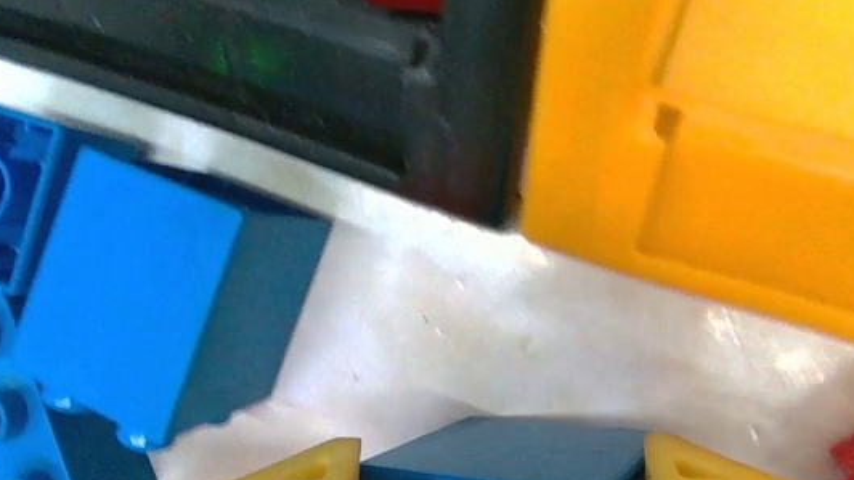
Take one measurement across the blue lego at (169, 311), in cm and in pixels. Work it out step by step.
True size ≈ 4.2 cm
Endpoints: (40, 266), (282, 351)
Size in the image = √((282 - 40)² + (351 - 266)²) = 256 px
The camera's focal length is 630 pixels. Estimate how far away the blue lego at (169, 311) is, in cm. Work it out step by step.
Depth = focal length × true size / size in the image = 630 × 4.2 / 256 = 10.3 cm
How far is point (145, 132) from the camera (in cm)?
13.5
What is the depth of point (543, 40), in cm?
6.4
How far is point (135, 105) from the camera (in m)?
0.135
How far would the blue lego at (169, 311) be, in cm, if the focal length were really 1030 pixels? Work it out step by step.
Depth = focal length × true size / size in the image = 1030 × 4.2 / 256 = 16.9 cm
